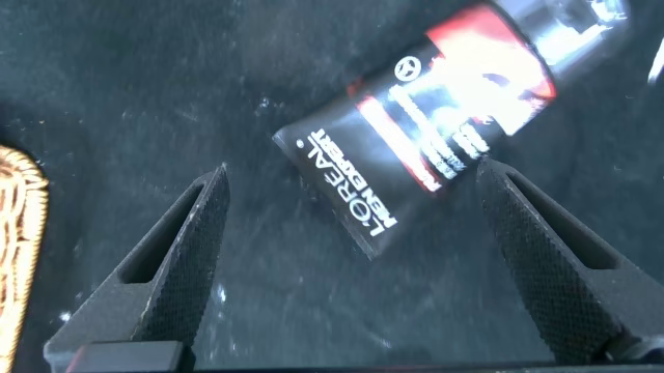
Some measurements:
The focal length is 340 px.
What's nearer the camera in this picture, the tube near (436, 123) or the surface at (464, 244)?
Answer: The tube near (436, 123)
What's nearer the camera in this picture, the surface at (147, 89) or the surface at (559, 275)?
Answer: The surface at (559, 275)
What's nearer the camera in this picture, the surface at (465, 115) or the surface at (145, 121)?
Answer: The surface at (465, 115)
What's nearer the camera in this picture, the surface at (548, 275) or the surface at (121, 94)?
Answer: The surface at (548, 275)
